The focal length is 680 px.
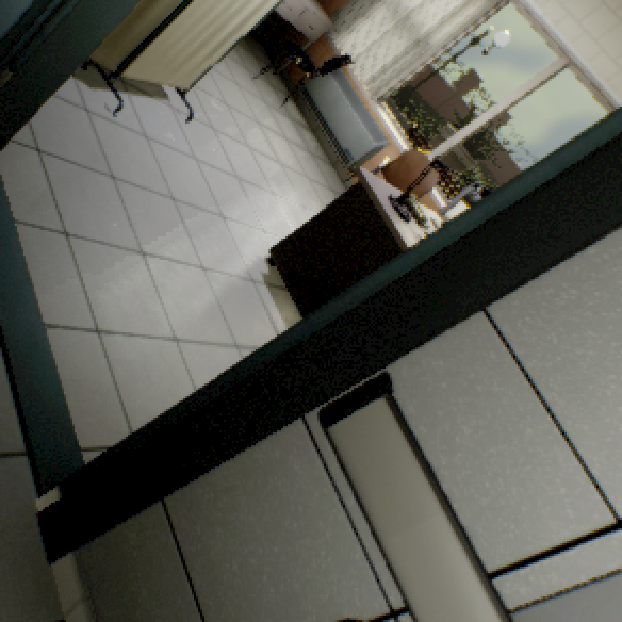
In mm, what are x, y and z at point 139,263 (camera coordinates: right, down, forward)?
(-856, -242, 3248)

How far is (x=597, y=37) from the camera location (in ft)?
20.7

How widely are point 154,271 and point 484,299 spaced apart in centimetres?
218

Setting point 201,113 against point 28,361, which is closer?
point 28,361

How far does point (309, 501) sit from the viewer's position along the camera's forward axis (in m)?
1.64

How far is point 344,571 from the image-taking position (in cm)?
159

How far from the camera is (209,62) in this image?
4518 mm

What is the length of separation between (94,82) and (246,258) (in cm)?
144

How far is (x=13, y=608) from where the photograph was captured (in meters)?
1.83

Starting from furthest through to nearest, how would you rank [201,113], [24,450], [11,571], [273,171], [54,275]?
[273,171] → [201,113] → [54,275] → [24,450] → [11,571]

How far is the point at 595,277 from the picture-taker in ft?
4.60

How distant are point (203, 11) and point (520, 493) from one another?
10.9 ft

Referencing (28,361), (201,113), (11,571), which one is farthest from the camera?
(201,113)

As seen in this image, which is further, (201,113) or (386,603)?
(201,113)

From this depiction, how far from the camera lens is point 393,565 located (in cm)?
149

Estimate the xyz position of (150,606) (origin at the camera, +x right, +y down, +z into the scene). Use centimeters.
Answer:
(-44, 77, 183)

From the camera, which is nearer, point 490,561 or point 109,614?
point 490,561

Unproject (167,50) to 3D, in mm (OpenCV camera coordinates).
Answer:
(-889, -1601, 3950)

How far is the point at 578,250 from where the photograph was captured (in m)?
1.40

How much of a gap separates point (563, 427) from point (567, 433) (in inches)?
0.5

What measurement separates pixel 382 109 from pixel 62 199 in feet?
16.7

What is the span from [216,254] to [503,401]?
274 cm

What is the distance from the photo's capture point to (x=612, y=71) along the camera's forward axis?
6240 millimetres
